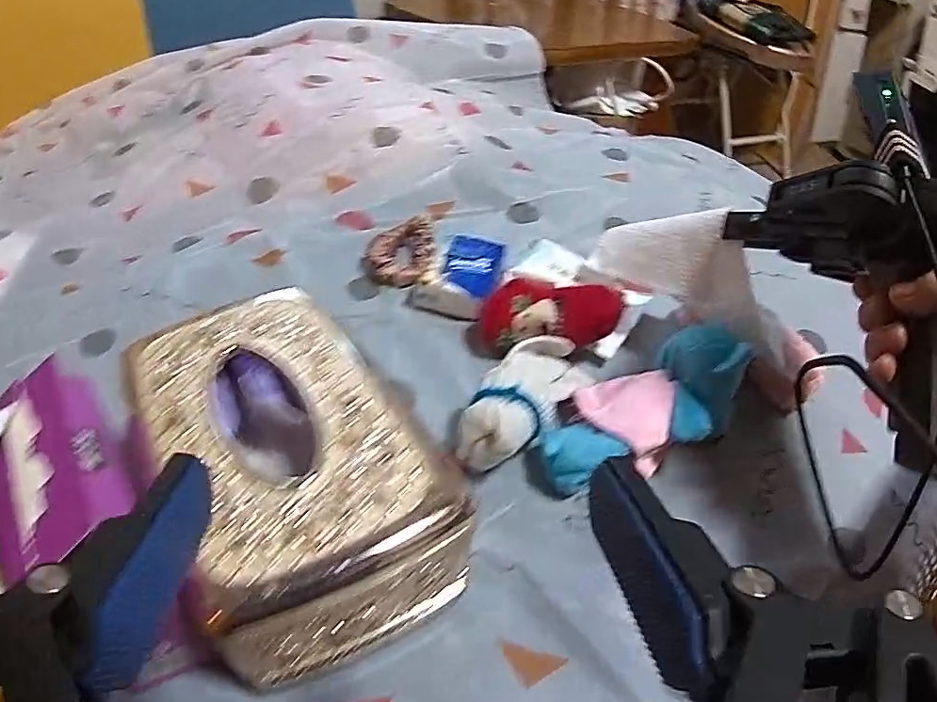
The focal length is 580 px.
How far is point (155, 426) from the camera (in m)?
0.242
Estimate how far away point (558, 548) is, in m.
0.295
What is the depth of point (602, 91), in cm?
106.7
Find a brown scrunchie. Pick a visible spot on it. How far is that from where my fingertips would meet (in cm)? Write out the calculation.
Where the fingertips would meet: at (397, 452), depth ≈ 13.1 cm
Brown scrunchie: at (384, 266), depth ≈ 47.7 cm
Ahead = object depth - fingertip depth = 47.7 - 13.1 = 34.6 cm
Right of the fingertips ≈ -1.1 cm
Down from the fingertips ≈ -6.3 cm
Straight-line distance = √(ahead² + right² + down²) = √(34.6² + (-1.1)² + (-6.3)²) = 35.2 cm
